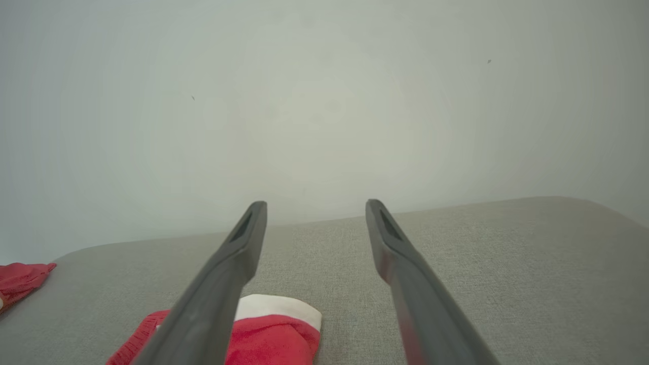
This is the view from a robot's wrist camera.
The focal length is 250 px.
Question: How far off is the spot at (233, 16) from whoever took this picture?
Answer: Roughly 469 millimetres.

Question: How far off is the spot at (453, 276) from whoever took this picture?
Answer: Roughly 259 millimetres.

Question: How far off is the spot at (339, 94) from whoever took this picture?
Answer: Roughly 494 millimetres.

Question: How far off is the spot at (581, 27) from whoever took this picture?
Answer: Roughly 400 millimetres.

